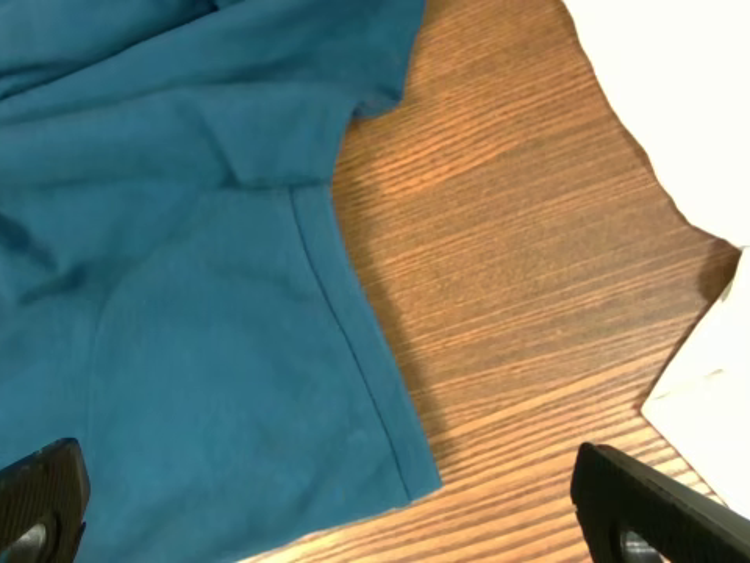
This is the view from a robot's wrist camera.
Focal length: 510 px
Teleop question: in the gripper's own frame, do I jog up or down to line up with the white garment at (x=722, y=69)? up
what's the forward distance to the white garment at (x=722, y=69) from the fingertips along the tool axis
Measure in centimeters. 19.2
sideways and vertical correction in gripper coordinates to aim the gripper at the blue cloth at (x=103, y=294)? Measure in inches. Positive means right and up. (-5.3, -2.1)
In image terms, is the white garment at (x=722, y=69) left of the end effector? No.
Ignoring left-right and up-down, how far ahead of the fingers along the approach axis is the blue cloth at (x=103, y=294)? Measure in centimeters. 18.2
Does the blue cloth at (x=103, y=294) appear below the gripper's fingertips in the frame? No.
